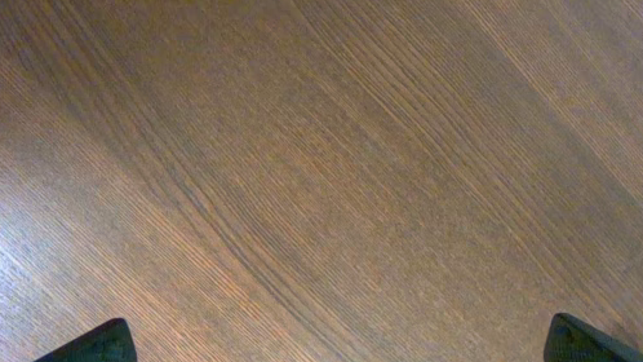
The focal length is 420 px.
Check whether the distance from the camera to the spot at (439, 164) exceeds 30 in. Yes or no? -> No
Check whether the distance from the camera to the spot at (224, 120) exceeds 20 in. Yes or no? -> No
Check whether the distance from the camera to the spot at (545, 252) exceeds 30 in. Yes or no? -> No
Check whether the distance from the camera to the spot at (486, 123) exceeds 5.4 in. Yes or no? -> Yes
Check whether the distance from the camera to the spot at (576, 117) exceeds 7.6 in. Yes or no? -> Yes
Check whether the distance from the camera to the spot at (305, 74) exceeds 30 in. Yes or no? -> No
